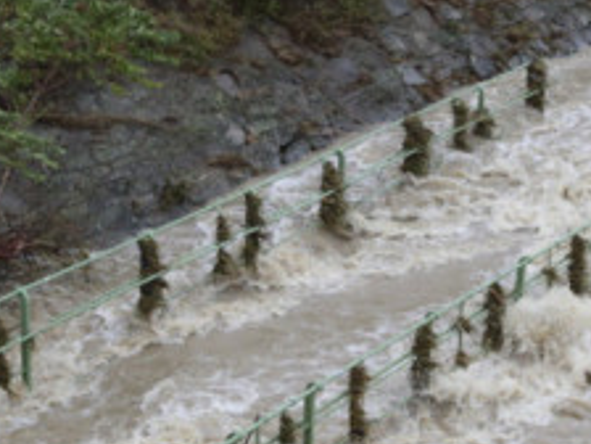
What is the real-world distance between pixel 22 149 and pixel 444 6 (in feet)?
27.5

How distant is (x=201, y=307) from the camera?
12000mm

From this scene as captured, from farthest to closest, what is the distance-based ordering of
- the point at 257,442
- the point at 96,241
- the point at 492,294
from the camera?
the point at 96,241
the point at 492,294
the point at 257,442

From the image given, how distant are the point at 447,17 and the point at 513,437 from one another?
9.37 meters

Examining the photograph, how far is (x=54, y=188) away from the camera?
13.3 meters

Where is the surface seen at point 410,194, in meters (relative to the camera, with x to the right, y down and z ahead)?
(1.21, -0.29, 14.28)

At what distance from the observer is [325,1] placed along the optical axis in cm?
1743

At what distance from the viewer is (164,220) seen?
13.8m

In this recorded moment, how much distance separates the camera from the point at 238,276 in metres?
12.4

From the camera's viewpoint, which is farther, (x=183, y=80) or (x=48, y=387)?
(x=183, y=80)

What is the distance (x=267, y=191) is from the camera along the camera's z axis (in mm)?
14282

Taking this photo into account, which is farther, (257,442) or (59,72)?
(59,72)

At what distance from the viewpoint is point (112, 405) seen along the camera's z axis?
1059 cm

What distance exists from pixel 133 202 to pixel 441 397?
4555mm

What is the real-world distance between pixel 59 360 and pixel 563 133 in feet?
23.8

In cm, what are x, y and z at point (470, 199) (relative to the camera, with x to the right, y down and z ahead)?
(183, -23, 1415)

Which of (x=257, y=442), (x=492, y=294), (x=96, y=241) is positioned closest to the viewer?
(x=257, y=442)

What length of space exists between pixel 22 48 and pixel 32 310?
7.71 feet

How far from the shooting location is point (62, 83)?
13933 millimetres

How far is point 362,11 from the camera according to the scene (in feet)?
57.8

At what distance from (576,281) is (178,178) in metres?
4.53

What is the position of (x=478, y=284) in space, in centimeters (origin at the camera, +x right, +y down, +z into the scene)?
(167, 56, 1235)
